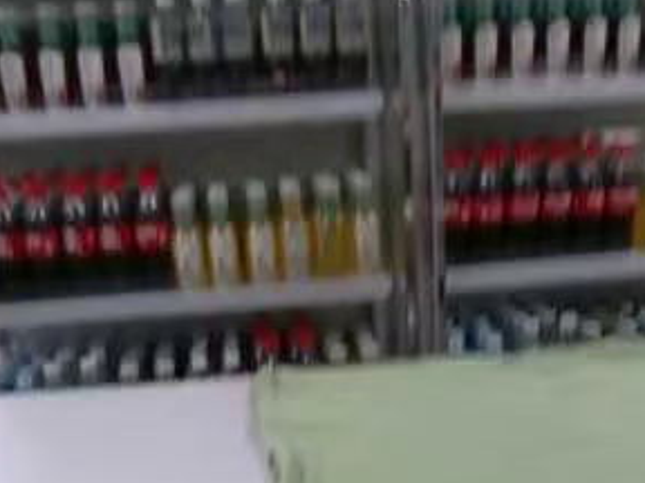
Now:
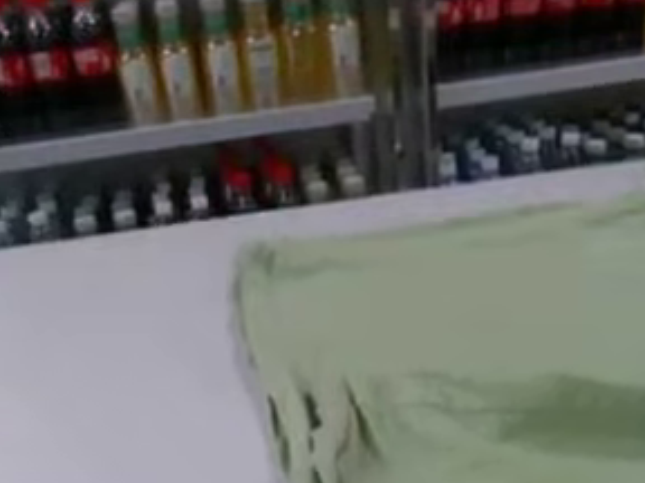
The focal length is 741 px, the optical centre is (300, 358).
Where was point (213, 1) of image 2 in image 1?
[257, 192]
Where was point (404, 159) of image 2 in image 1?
[417, 332]
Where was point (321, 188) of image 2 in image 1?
[341, 352]
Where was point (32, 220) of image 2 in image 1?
[83, 365]
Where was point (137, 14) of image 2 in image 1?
[192, 200]
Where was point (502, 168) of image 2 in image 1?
[505, 343]
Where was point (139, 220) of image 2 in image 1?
[177, 371]
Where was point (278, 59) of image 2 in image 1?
[309, 242]
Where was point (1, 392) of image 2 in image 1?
out of view
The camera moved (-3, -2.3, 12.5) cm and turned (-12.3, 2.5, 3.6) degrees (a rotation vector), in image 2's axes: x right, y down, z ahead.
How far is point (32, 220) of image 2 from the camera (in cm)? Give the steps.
Match in image 1: (83, 365)
Lens distortion: small
Without the rotation = (83, 365) rotated by (12.3, -2.5, -3.6) degrees = (38, 218)
Parallax in x = 38 - 32 = 6 px, too small to triangulate
Estimated depth ~ 134.4 cm
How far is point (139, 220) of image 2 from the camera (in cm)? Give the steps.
Match in image 1: (177, 371)
Lens distortion: small
Without the rotation = (177, 371) rotated by (12.3, -2.5, -3.6) degrees = (137, 219)
Parallax in x = 137 - 139 = -2 px, too small to triangulate
Estimated depth ~ 142.0 cm
